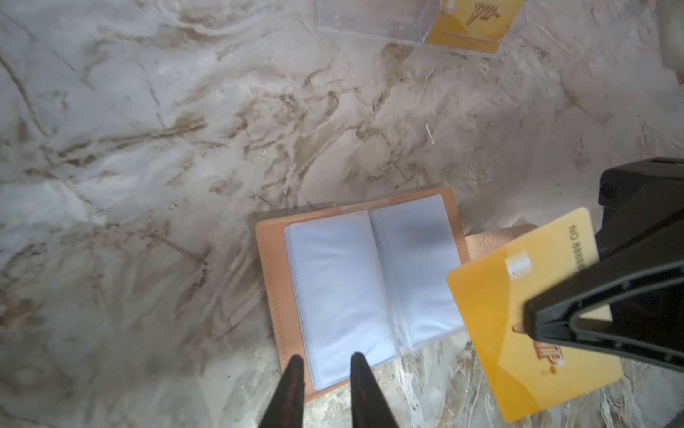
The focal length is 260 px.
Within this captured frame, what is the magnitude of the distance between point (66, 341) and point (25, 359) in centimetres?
1.7

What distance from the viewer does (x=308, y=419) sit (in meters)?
0.156

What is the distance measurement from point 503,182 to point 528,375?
18.1cm

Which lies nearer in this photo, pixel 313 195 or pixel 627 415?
pixel 313 195

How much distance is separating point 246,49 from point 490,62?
0.244m

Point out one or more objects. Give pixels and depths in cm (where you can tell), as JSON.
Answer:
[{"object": "card holder", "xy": [337, 292], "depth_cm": 16.5}, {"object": "gold card", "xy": [489, 320], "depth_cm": 10.9}, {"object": "clear stand", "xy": [382, 16]}]

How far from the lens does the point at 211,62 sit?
6.98 inches

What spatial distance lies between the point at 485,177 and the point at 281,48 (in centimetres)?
20.4

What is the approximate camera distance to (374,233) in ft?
0.606

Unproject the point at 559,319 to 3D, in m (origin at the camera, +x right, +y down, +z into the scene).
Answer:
(0.085, 0.039, 0.106)

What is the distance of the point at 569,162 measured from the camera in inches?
11.75

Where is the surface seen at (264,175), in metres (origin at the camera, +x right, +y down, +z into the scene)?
(-0.054, -0.024, 0.175)

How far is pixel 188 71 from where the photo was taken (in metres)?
0.171

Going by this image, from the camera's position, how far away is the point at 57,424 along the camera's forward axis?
0.115 meters

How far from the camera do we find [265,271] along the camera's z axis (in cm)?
15.3

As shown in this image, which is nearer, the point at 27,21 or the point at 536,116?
the point at 27,21

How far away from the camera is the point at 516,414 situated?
0.402 feet
